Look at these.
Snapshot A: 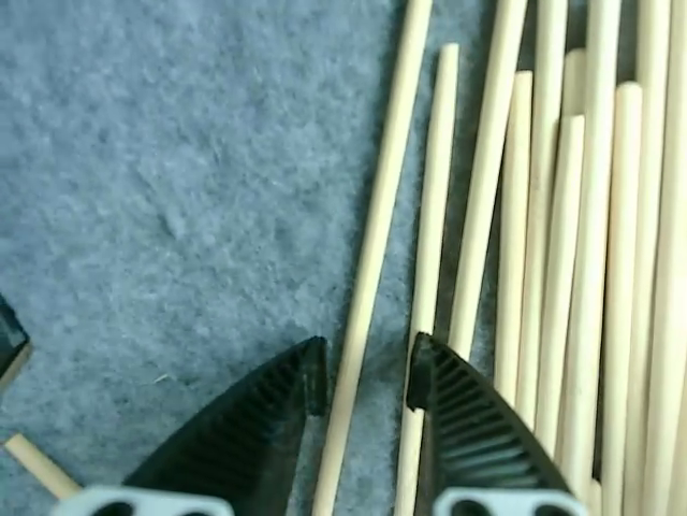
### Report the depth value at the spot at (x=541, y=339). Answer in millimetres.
127 millimetres

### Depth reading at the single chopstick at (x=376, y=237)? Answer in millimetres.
117 millimetres

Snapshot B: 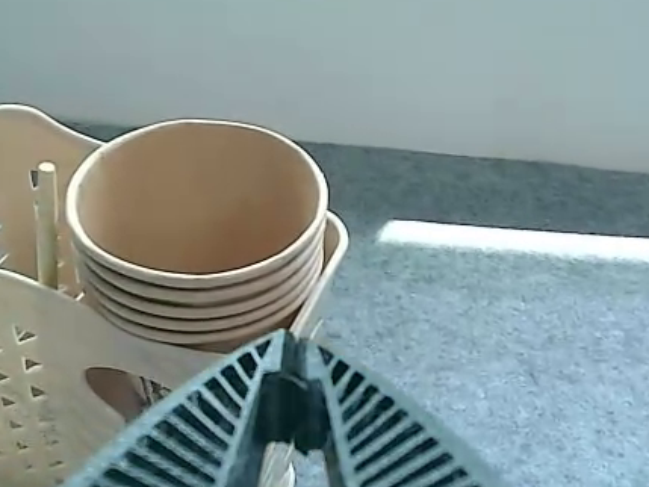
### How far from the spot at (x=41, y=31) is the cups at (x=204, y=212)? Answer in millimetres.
329 millimetres

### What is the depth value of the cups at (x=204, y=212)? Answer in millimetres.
239 millimetres

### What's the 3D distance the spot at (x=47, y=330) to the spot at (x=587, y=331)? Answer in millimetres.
340 millimetres

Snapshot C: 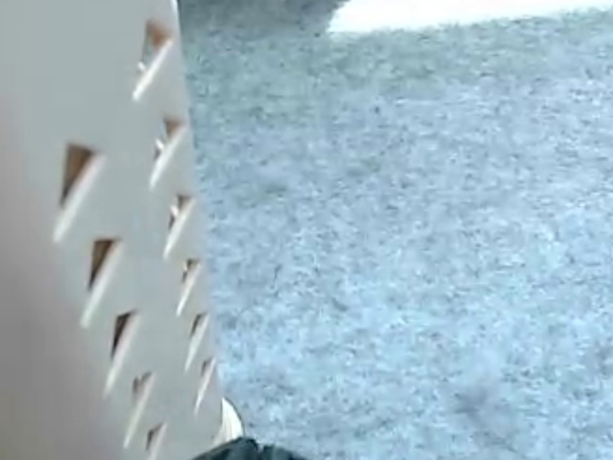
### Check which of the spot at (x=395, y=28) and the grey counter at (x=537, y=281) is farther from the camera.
the spot at (x=395, y=28)

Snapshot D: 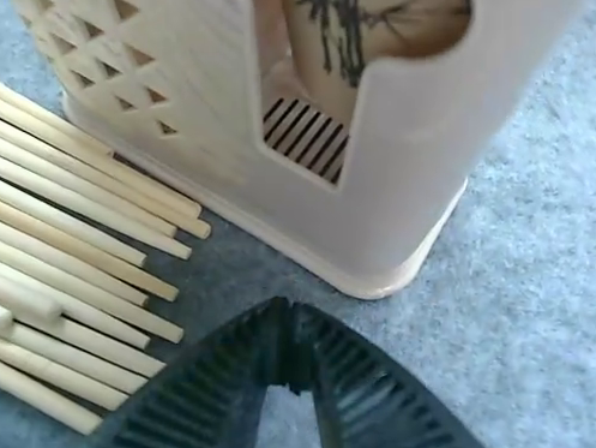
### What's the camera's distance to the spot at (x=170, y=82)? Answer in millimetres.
132 millimetres

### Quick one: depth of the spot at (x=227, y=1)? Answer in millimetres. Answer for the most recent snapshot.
93 millimetres

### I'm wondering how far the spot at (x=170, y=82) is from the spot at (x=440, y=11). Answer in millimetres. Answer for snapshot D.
75 millimetres

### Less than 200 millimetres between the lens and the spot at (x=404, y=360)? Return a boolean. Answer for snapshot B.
false

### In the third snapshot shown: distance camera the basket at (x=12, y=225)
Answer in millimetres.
90 millimetres

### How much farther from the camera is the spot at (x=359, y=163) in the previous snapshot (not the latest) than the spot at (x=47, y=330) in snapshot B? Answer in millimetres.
82 millimetres

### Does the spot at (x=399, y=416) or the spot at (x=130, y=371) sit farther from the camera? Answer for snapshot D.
the spot at (x=130, y=371)

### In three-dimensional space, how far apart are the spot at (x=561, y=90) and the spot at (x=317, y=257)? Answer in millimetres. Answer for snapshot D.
127 millimetres

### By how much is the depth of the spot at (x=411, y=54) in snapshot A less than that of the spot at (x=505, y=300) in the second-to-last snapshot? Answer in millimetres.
143 millimetres

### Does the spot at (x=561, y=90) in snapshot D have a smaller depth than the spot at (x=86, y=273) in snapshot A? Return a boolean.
false

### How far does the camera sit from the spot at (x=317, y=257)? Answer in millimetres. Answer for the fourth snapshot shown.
172 millimetres

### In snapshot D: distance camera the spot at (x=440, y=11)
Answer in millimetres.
77 millimetres

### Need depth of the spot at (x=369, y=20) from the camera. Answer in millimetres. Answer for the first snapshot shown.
105 millimetres

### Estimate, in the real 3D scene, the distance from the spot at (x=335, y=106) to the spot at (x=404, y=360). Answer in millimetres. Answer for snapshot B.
231 millimetres

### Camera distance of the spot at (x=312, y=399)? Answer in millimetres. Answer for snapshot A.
116 millimetres

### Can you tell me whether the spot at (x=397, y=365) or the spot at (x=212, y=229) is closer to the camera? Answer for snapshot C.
the spot at (x=397, y=365)

